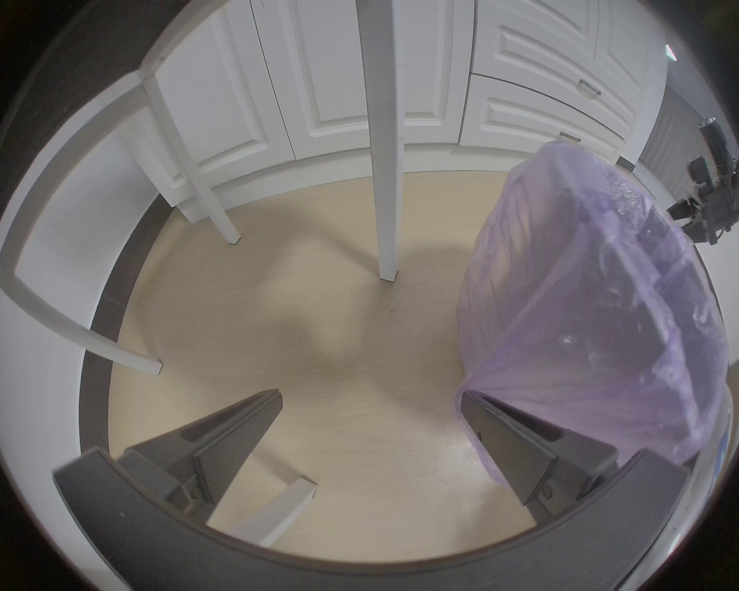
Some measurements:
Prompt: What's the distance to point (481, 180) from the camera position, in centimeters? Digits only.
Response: 45.9

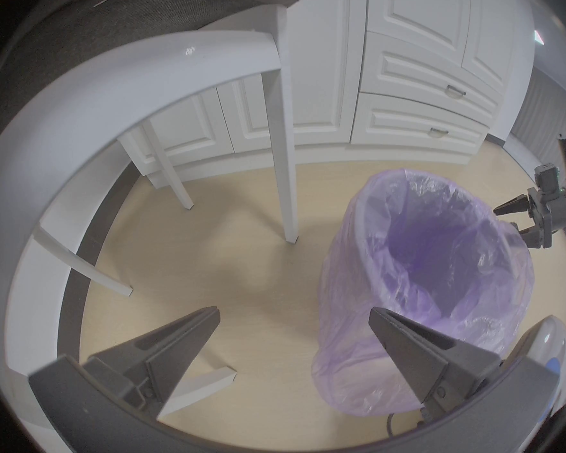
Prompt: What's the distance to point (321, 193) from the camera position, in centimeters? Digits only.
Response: 50.8

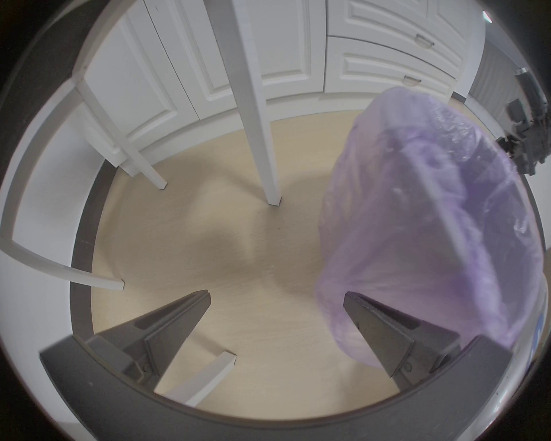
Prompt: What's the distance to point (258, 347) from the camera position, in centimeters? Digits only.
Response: 21.4

